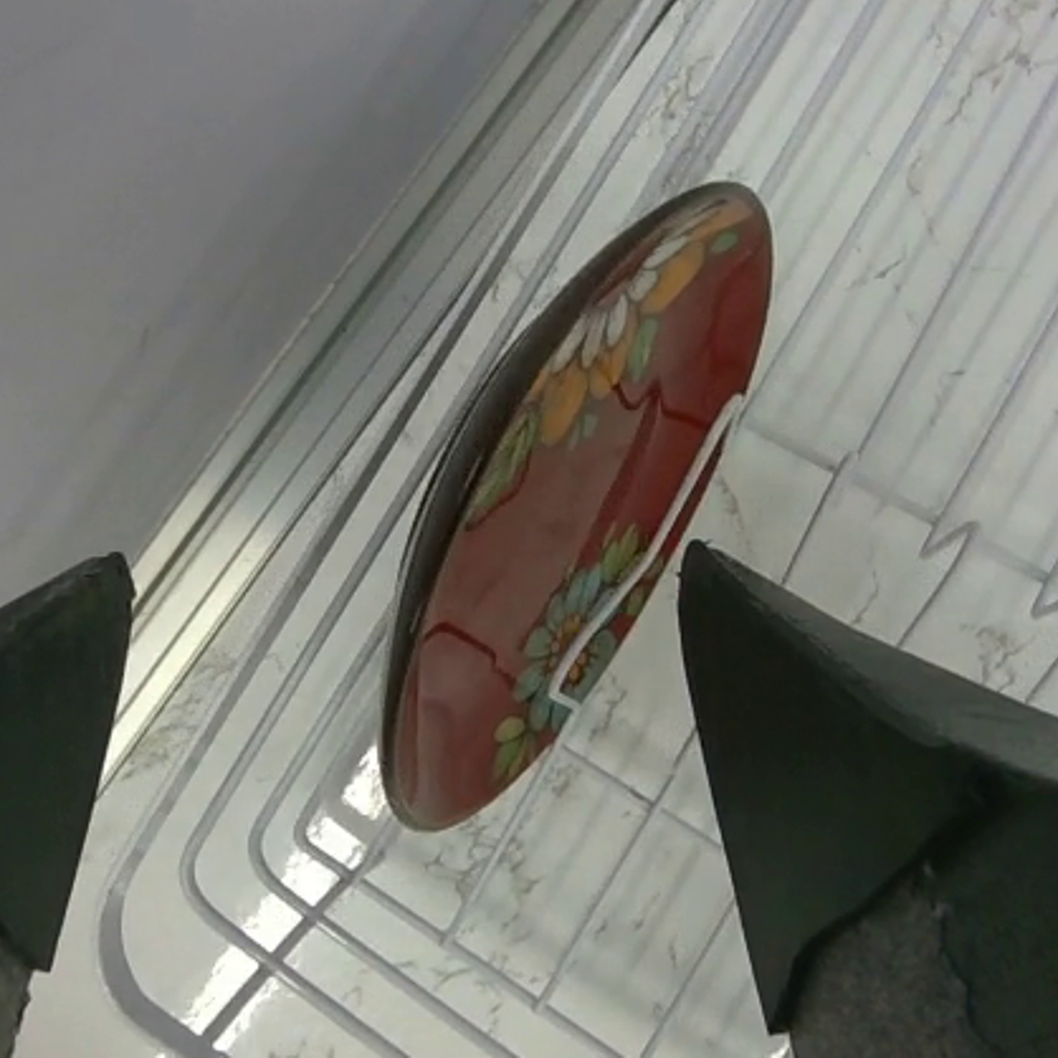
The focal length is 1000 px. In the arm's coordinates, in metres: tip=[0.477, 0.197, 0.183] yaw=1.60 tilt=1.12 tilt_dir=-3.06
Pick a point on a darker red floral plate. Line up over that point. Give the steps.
Darker red floral plate: at (568, 482)
Where the gripper would land: (426, 598)
Offset right in the picture ~ 0.028 m
Offset up in the picture ~ 0.029 m
Picture right, in the arm's axes = (cos(yaw), sin(yaw)) = (cos(1.60), sin(1.60)) = (-0.029, 1.000)
Picture up, in the arm's axes = (-sin(yaw), cos(yaw)) = (-1.000, -0.029)
Move = offset right * picture right + offset up * picture up = 0.028 * (-0.029, 1.000) + 0.029 * (-1.000, -0.029) = (-0.030, 0.027) m
Goal = tip + move = (0.477, 0.197) + (-0.030, 0.027) = (0.447, 0.224) m
Distance to move = sqrt((-0.030)**2 + 0.027**2) = 0.040 m
Already lined up (within 0.02 m)? 0.040 >= 0.02, so no
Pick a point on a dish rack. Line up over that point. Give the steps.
Dish rack: at (940, 46)
Where the gripper would land: (426, 598)
Offset right in the picture ~ 0.160 m
Offset up in the picture ~ 0.189 m
Picture right, in the arm's axes = (cos(yaw), sin(yaw)) = (cos(1.60), sin(1.60)) = (-0.029, 1.000)
Picture up, in the arm's axes = (-sin(yaw), cos(yaw)) = (-1.000, -0.029)
Move = offset right * picture right + offset up * picture up = 0.160 * (-0.029, 1.000) + 0.189 * (-1.000, -0.029) = (-0.194, 0.155) m
Goal = tip + move = (0.477, 0.197) + (-0.194, 0.155) = (0.283, 0.352) m
Distance to move = sqrt((-0.194)**2 + 0.155**2) = 0.248 m
Already lined up (within 0.02 m)? 0.248 >= 0.02, so no
